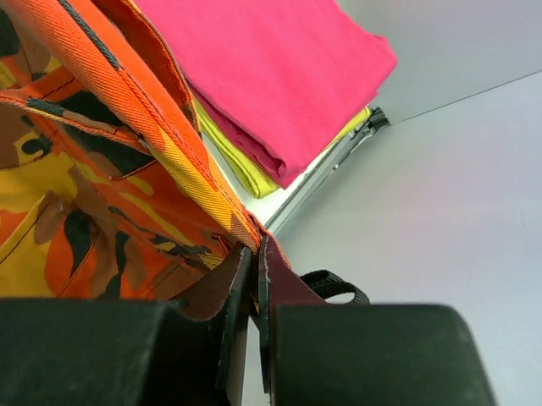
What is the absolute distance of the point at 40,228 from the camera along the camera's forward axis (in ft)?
0.79

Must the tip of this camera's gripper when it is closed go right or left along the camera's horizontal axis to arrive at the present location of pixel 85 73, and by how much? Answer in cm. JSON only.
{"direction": "left", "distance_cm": 4.7}

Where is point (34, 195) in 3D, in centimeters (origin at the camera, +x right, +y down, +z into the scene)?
(-17.1, -0.9, 23.6)

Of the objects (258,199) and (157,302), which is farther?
(258,199)

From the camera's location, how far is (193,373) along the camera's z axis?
45 mm

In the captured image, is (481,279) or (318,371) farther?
(481,279)

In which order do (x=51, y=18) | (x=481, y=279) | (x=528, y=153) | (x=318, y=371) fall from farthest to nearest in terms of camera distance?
1. (x=528, y=153)
2. (x=481, y=279)
3. (x=51, y=18)
4. (x=318, y=371)

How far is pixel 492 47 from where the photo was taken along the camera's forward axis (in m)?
0.38

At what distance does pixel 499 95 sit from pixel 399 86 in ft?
0.45

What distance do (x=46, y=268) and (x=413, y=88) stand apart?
48.4 cm

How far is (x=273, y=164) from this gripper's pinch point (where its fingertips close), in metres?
0.20

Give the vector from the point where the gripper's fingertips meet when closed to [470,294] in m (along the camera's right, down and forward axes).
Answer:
(0.129, 0.037, 0.052)

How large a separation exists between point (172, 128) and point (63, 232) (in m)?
0.19

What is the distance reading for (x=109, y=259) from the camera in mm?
249

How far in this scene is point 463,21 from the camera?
37.7 cm

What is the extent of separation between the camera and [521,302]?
0.587 feet

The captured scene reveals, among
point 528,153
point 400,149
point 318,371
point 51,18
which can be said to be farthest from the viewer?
point 400,149

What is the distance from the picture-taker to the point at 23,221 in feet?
0.76

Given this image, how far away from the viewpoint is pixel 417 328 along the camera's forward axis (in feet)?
0.11

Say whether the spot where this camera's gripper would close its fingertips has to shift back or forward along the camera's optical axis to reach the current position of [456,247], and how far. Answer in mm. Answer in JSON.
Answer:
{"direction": "forward", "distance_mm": 88}

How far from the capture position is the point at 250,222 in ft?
0.44

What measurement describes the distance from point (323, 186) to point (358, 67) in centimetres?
17.6

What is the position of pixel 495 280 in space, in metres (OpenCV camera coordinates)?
(0.136, 0.044, 0.199)

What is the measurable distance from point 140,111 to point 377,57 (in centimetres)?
35.7

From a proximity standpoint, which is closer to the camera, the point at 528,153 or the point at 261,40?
the point at 528,153

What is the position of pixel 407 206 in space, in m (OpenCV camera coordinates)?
(0.131, -0.001, 0.318)

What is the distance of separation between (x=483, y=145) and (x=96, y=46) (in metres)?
0.34
